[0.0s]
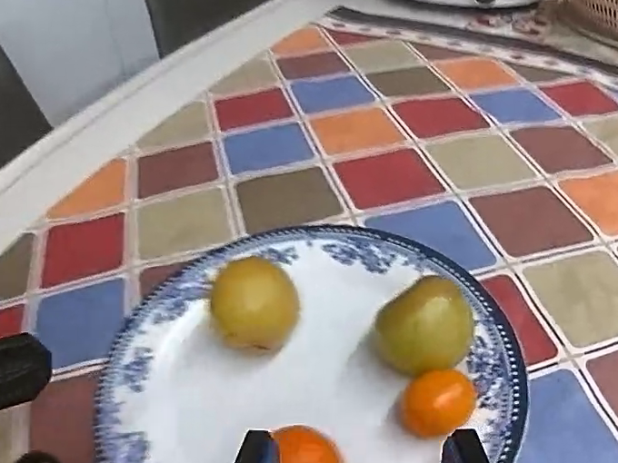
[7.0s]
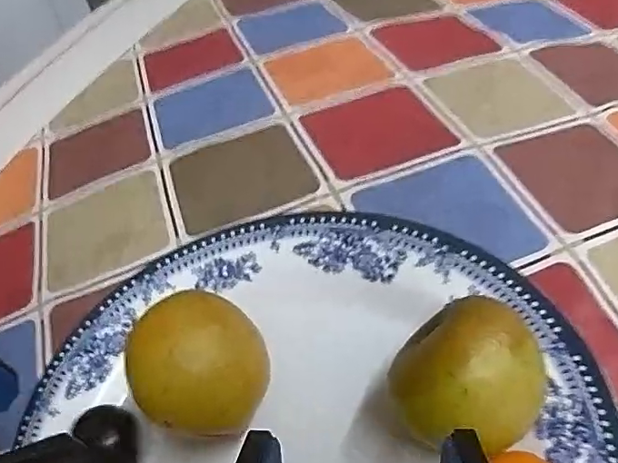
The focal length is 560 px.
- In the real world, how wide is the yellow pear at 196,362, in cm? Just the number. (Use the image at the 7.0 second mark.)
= 4.9
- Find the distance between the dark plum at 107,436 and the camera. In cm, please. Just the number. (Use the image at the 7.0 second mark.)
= 16.8
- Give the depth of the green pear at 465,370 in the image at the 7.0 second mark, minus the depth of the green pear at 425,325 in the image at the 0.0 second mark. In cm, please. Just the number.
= -10.5
